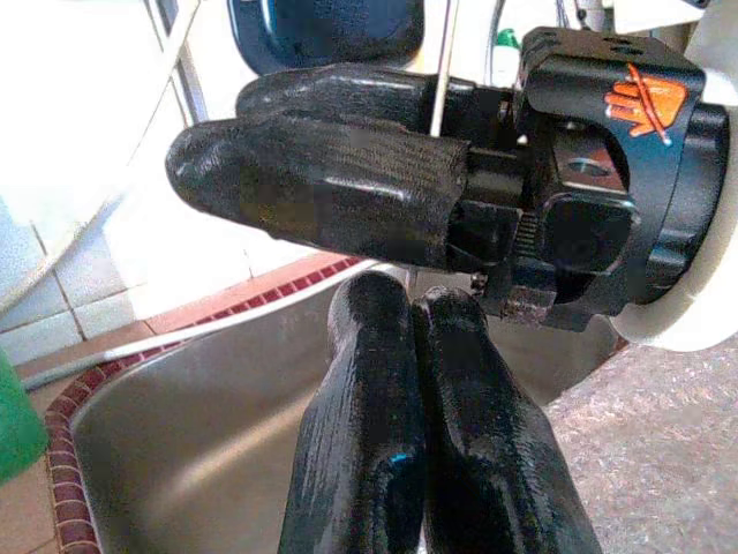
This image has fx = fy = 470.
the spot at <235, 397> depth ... 0.48 metres
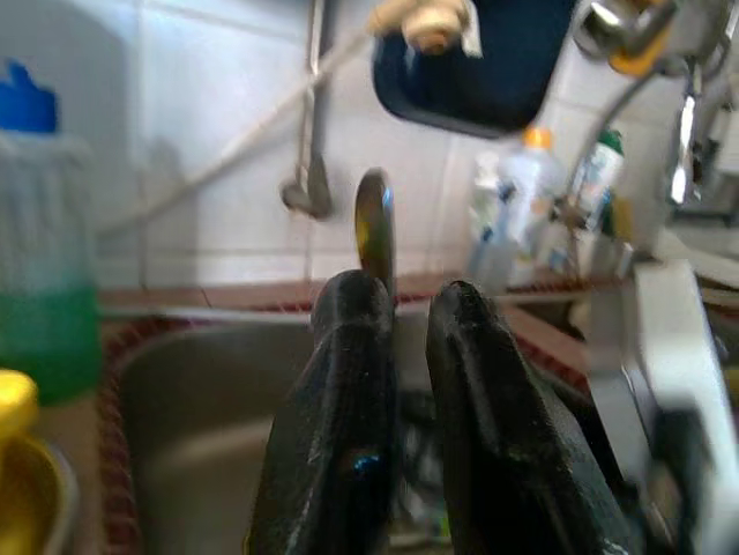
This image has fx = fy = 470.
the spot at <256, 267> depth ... 0.54 metres
